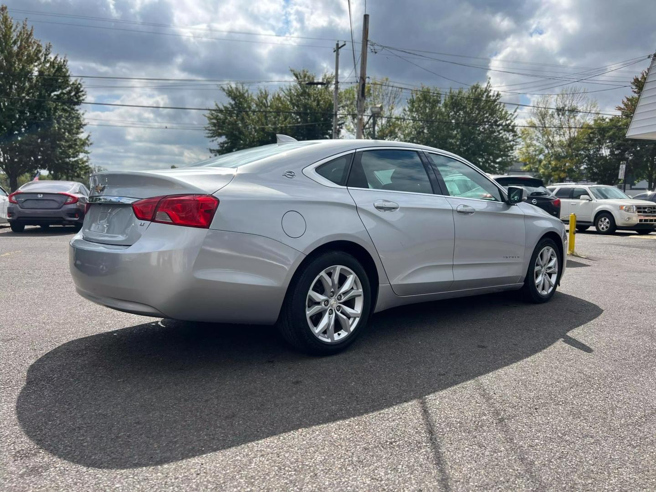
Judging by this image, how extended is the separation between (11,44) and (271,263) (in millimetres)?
35662

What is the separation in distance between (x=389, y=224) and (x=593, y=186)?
16.0 meters

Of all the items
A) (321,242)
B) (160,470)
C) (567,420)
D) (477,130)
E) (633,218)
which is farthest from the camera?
(477,130)

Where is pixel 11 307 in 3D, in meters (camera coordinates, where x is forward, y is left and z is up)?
(5.04, 3.05, -0.59)

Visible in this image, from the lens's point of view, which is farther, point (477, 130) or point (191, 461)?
point (477, 130)

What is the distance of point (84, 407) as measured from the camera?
112 inches

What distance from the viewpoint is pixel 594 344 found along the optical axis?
13.9ft

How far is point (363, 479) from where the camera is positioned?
2215 mm

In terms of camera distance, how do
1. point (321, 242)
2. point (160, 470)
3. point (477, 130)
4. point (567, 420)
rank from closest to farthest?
point (160, 470)
point (567, 420)
point (321, 242)
point (477, 130)

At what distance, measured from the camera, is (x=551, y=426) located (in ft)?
9.03

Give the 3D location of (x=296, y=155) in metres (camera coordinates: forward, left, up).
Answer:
(3.81, 0.23, 0.66)

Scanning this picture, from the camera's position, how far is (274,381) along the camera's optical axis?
3.30 metres

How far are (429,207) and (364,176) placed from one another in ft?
2.21

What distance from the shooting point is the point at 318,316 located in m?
3.71

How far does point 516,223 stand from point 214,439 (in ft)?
12.7

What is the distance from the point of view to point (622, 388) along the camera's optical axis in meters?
3.31

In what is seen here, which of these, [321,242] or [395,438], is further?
[321,242]

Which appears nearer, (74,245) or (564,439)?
(564,439)

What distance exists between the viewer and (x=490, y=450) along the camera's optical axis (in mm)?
2492

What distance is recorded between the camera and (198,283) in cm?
316

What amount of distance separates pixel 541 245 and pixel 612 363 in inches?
80.3

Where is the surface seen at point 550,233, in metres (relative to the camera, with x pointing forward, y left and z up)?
(5.75, -2.44, 0.13)

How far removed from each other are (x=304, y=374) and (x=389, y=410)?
0.72 metres
